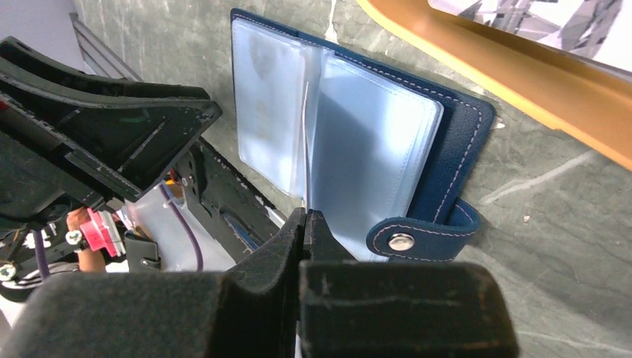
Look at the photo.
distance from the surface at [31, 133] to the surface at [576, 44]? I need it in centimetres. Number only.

23.5

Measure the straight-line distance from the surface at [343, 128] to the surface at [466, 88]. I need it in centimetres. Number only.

5.9

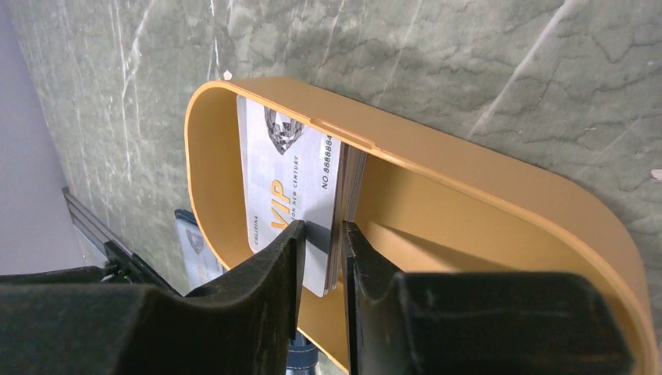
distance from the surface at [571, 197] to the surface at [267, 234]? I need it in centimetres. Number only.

13.1

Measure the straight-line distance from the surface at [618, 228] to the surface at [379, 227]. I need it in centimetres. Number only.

9.1

